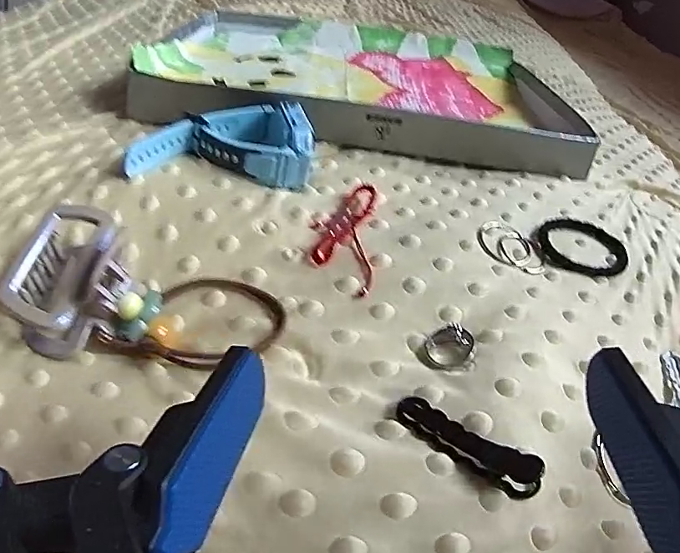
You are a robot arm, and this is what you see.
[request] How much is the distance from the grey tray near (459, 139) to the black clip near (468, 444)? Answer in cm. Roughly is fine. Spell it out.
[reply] Twenty-two centimetres
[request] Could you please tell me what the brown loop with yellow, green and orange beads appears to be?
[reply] A beaded hair tie
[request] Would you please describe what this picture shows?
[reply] Small accessories, including hair ties, a hair clip, rings and a watch, are spread on a cream dotted fabric in front of a shallow box, with a gripper's blue-padded jaws in the foreground.
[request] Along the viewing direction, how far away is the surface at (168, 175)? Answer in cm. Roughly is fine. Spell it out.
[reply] Twenty-seven centimetres
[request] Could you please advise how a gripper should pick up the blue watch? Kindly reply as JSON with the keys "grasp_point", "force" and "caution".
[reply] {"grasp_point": "the sides of the watch case or the strap right beside it", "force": "gentle but firm", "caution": "avoid pressing on the watch face, and let the loose strap hang free"}
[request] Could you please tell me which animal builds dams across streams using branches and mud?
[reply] Beavers build dams across streams using branches and mud.
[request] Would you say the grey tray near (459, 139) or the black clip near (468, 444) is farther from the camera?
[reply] The grey tray
